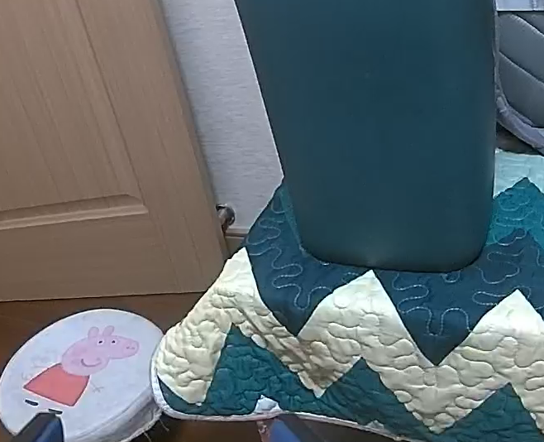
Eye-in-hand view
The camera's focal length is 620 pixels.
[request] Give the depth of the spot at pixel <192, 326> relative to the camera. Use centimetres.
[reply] 65.5 cm
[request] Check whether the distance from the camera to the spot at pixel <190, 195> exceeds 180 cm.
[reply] No
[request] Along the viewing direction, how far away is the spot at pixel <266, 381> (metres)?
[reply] 0.680 m
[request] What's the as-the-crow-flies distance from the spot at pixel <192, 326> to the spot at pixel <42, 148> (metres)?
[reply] 0.638 m
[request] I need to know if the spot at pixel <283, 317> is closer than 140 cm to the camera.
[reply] Yes
